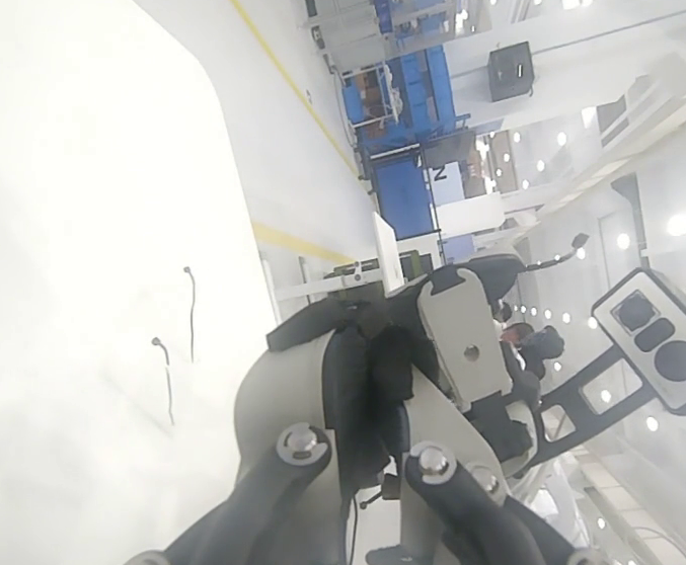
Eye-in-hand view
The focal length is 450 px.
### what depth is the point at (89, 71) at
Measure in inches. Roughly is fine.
17 in

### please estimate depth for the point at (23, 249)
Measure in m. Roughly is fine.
0.30 m

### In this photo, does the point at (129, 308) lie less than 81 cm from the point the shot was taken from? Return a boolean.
true

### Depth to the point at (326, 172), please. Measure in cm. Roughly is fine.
455 cm

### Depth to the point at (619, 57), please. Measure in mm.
5015 mm

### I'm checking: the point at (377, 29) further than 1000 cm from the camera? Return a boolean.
false

